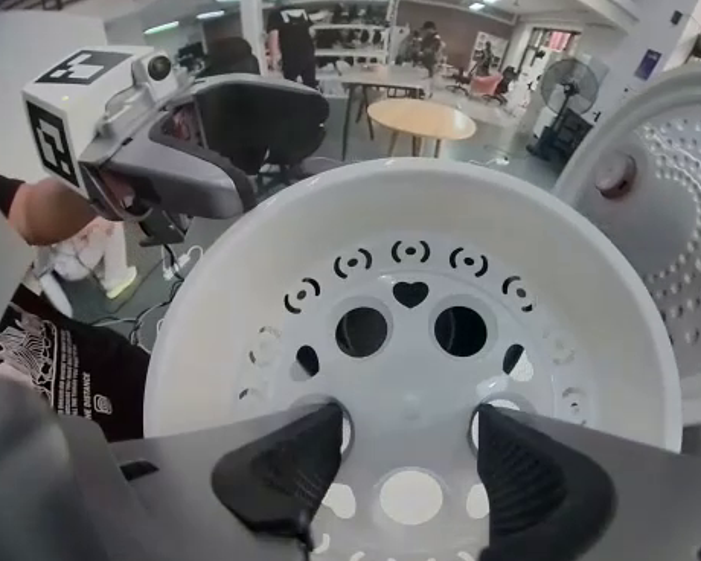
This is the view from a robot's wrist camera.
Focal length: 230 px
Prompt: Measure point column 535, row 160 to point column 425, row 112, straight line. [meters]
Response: 3.575 m

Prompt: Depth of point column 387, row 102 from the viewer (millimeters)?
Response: 1566 mm

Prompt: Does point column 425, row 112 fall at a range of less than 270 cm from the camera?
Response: Yes

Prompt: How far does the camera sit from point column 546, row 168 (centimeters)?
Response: 308.1 cm

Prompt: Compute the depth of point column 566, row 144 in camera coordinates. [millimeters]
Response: 3424 mm

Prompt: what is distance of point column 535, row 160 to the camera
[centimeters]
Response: 325.3 cm

